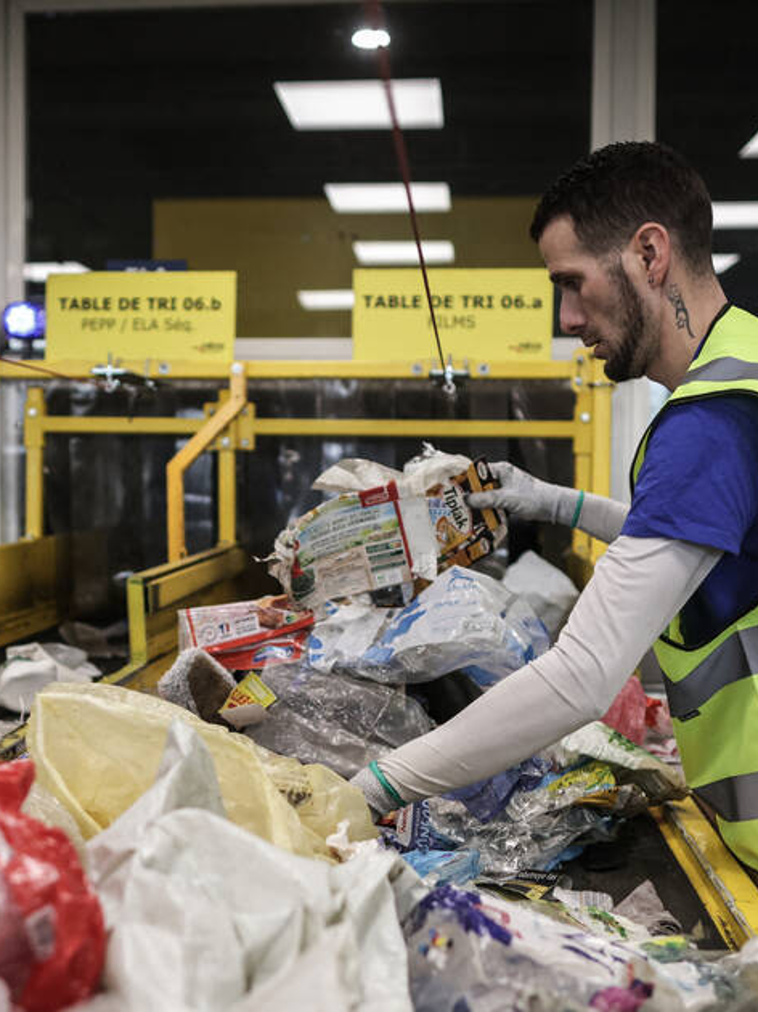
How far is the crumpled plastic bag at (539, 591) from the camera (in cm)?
282.0
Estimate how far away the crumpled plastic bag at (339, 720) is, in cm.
185.8
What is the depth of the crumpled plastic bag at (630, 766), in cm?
183.9
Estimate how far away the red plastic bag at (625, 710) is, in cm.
239.5
